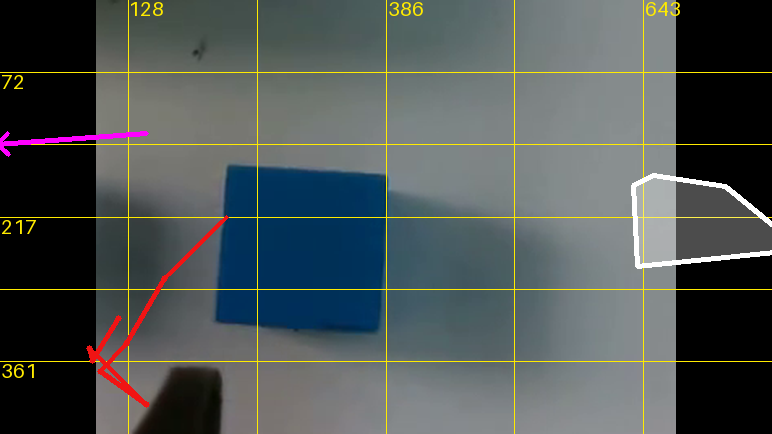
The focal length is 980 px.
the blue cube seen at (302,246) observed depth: 30.3 cm
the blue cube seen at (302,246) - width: 5.0 cm
